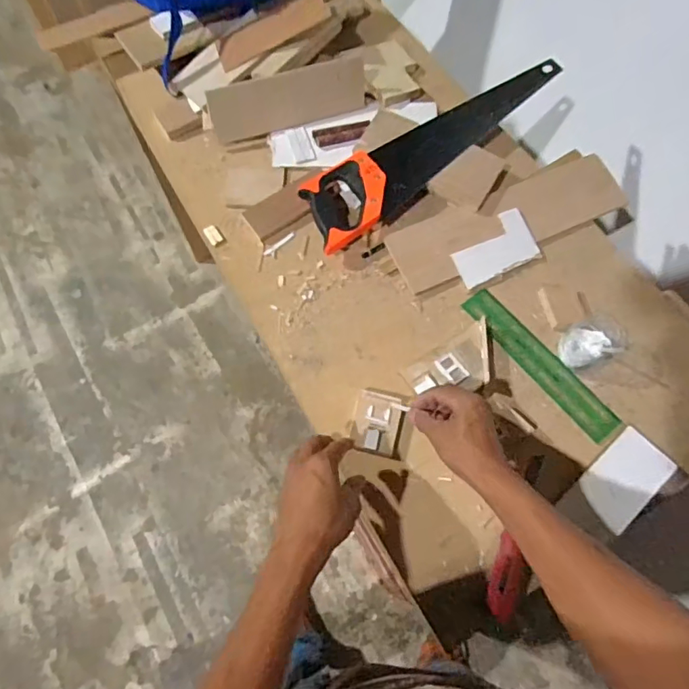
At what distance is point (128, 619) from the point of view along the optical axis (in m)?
1.31

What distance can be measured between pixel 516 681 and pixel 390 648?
323mm

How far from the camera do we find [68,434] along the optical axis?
153.4 cm

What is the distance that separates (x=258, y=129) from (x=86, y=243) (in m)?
1.22

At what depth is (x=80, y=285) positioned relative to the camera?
1730mm

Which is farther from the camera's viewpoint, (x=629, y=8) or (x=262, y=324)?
(x=629, y=8)

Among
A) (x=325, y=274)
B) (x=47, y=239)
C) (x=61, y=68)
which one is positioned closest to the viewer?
(x=325, y=274)

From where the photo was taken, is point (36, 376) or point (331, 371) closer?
point (331, 371)

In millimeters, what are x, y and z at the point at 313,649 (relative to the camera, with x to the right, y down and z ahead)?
(-70, 695, 1156)

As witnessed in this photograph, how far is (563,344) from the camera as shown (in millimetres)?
709

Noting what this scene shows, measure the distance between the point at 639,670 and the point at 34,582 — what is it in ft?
4.95

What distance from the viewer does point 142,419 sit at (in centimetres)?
153.1

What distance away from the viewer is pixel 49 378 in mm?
1603

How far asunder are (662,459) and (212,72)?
0.89 m

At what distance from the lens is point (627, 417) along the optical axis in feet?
2.26

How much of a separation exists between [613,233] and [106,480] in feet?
4.88

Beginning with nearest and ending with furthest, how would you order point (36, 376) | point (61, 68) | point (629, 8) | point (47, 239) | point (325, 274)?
point (325, 274), point (629, 8), point (36, 376), point (47, 239), point (61, 68)

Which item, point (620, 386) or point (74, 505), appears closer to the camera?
point (620, 386)

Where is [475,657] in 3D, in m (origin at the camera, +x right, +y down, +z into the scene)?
(0.331, 0.792, 1.282)

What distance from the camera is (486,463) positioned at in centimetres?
51.1

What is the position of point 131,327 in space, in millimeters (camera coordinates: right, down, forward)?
(-703, -57, 1673)

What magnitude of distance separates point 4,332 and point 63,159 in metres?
0.71

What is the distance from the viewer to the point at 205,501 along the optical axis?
1446 mm
